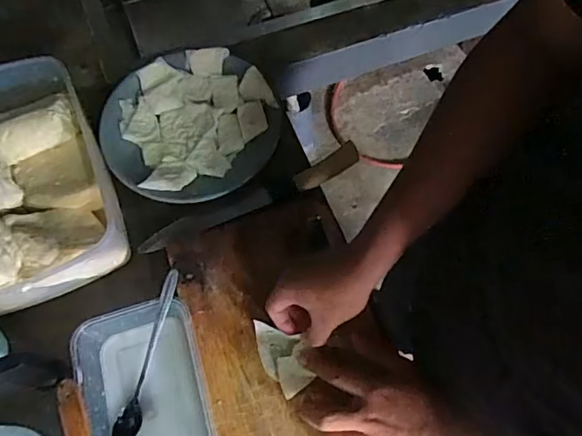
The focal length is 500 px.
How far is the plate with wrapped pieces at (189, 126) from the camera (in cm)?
63.0
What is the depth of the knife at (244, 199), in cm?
60.2
